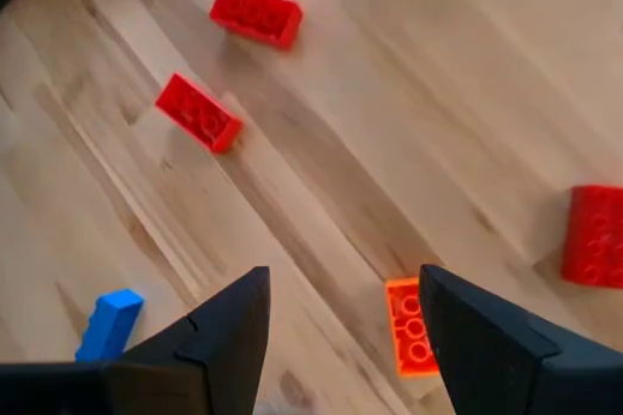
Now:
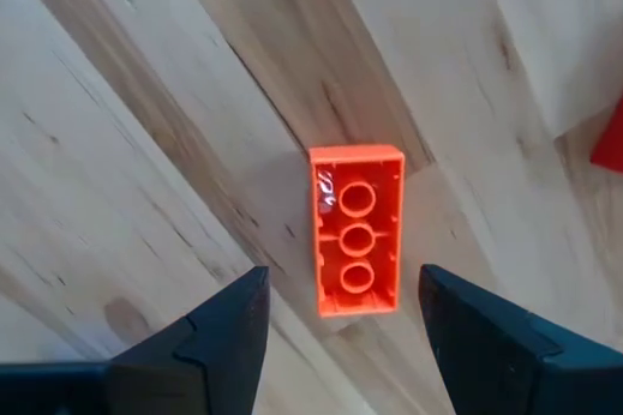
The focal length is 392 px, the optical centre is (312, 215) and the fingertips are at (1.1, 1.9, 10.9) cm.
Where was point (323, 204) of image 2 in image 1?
[394, 309]
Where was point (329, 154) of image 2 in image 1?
[396, 282]
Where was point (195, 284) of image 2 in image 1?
[329, 364]
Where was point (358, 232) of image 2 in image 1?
[415, 323]
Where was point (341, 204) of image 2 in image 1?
[404, 308]
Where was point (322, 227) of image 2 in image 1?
[395, 322]
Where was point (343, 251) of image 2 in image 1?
[409, 335]
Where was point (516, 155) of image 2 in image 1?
[509, 276]
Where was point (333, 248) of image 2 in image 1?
[403, 334]
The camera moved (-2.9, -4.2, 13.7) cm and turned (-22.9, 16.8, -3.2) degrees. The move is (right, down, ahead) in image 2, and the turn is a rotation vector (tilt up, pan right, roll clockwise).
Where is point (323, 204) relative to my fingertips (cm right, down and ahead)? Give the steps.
In image 1: (394, 309)
Lens distortion: small
Without the rotation = (394, 309) rotated by (22.9, -16.8, 3.2) degrees = (275, 150)
Disparity in y = 150 - 204 = -54 px
Pixels from centre = 150 - 215 = -65 px
Depth = (focal length * move down - pixels from centre * move ahead) / disparity = (392 * (-4.2) - (-65) * 13.7) / (-54) = (-1646.4 - (-890.5)) / (-54) = -755.9 / (-54) = 14.0 cm
Right of the camera = (x - centre x) * depth / focal length = (323 - 312) * 14.0 / 392 = 0.4 cm
Down from the camera = (y - centre y) * depth / focal length = (204 - 215) * 14.0 / 392 = -0.4 cm
Offset = (right, down, depth) - fingertips = (0.4, -0.4, 14.0) - (1.1, 1.9, 10.9) = (-0.7, -2.3, 3.1) cm
Between the fingers? no
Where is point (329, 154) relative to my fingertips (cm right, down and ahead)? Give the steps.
In image 1: (396, 282)
Lens distortion: small
Without the rotation = (396, 282) rotated by (22.9, -16.8, 3.2) degrees = (279, 124)
Disparity in x = 279 - 329 = -50 px
Pixels from centre = 279 - 312 = -33 px
Depth = (focal length * move right - pixels from centre * move ahead) / disparity = (392 * (-2.9) - (-33) * 13.7) / (-50) = (-1136.8 - (-452.1)) / (-50) = -684.7 / (-50) = 13.7 cm
Right of the camera = (x - centre x) * depth / focal length = (329 - 312) * 13.7 / 392 = 0.6 cm
Down from the camera = (y - centre y) * depth / focal length = (154 - 215) * 13.7 / 392 = -2.1 cm
Offset = (right, down, depth) - fingertips = (0.6, -2.1, 13.7) - (1.1, 1.9, 10.9) = (-0.5, -4.0, 2.8) cm
Between the fingers? no
